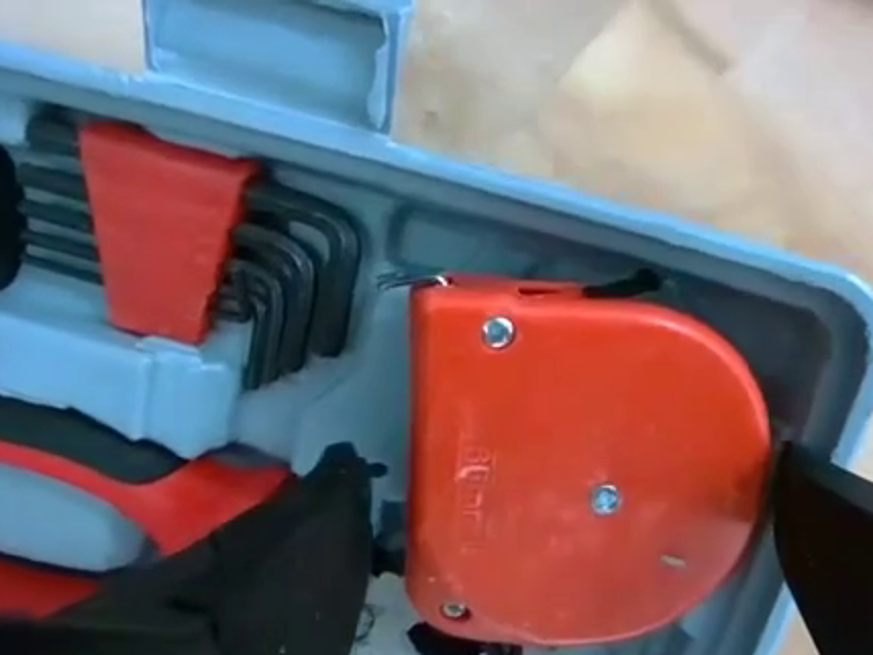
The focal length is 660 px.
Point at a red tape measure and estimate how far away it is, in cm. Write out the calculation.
Location: (580, 470)
Edges: (410, 458), (771, 464)
Size in the image = √((771 - 410)² + (464 - 458)²) = 361 px
Physical size ≈ 5.4 cm
Distance = focal length × physical size / size in the image = 660 × 5.4 / 361 = 9.9 cm
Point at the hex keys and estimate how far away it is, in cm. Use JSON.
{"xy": [255, 258], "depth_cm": 10.8}
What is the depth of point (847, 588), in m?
0.08
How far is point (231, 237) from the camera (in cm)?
10.5
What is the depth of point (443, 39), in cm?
12.0
